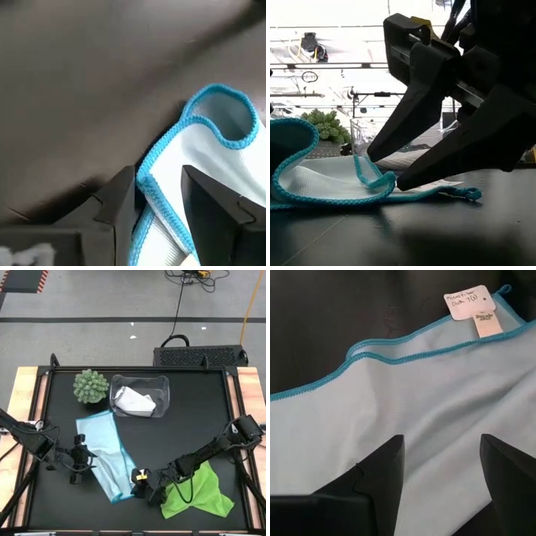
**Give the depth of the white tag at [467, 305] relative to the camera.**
about 25.4 cm

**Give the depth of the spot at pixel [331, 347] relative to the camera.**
about 25.2 cm

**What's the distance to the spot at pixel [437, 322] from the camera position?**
about 25.3 cm

